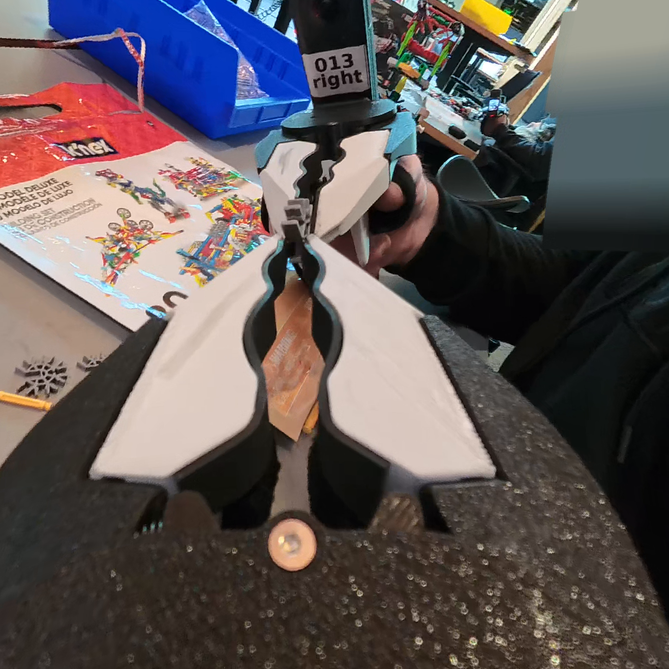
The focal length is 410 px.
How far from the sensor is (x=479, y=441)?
7.3 cm

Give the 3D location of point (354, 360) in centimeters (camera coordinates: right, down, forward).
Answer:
(0.4, 0.4, 8.6)

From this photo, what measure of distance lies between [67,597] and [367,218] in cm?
20.0

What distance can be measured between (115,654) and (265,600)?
16mm

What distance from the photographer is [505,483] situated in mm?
68

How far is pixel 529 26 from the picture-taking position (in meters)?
4.512

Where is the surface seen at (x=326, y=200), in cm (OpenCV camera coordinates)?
(-0.4, -5.6, 16.3)

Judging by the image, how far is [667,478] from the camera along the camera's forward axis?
9.14 inches

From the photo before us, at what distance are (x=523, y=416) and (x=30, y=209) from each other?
29.8 centimetres

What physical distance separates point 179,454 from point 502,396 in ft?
0.191

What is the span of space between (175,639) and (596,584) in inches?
2.00

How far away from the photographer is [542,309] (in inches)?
15.16

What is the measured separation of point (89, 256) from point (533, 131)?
79.54 inches

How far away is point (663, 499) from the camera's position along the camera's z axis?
0.751 feet

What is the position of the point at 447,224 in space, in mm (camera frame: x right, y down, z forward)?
(89, -91, 327)

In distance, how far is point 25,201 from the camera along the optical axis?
9.51 inches

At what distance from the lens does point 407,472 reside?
0.223 feet

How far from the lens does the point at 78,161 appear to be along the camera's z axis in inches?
11.29
